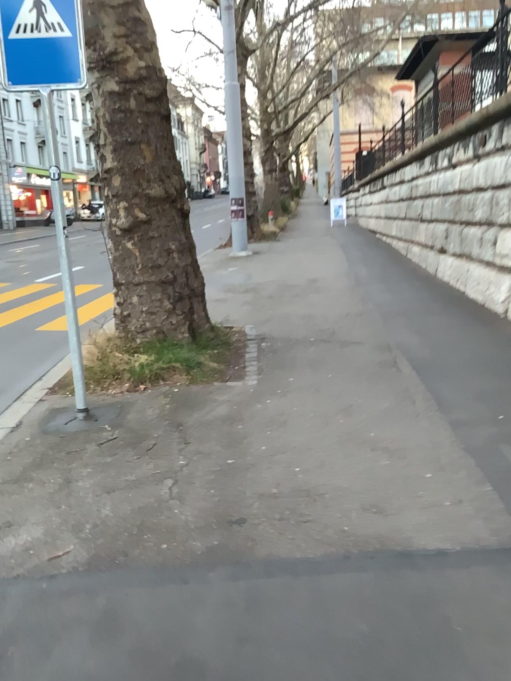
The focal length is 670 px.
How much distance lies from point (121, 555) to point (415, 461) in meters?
1.63

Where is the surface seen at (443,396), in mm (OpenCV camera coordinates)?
(1297, 384, 4571)

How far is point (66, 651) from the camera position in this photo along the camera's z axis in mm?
2283

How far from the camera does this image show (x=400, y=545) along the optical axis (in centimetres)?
278

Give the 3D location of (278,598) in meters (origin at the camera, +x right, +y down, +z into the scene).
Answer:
(0.09, 0.97, 2.49)

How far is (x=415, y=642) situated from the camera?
2.17 meters

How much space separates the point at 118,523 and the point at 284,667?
133cm

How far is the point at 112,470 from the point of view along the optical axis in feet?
12.6

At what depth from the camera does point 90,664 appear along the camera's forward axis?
86.8 inches

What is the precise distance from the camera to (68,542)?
3.07 meters

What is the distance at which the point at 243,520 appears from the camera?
3.13 m

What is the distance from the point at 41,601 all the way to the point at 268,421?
2134 mm

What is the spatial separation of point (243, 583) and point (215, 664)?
478 mm

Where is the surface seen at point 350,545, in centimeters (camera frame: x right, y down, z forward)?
(40, 87, 282)

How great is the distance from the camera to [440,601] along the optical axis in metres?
2.37

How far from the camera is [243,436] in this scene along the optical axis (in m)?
4.23
